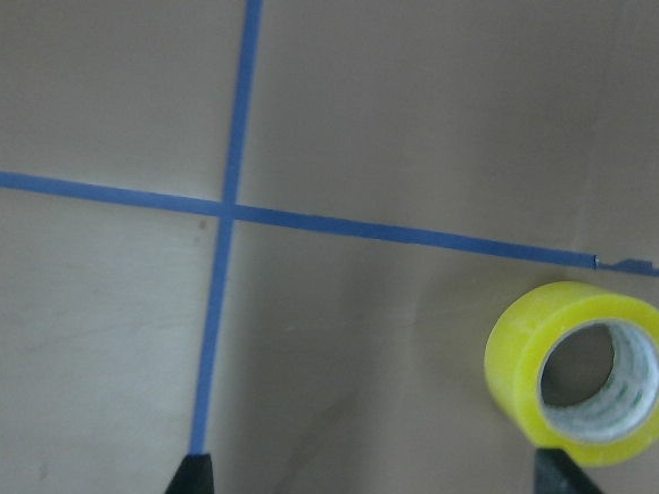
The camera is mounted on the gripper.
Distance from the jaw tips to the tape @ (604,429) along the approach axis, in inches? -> 7.3 inches.
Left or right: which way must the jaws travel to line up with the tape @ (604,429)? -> Right.
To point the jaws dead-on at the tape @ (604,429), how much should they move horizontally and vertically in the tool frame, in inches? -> Right 6.8 inches, down 2.6 inches.
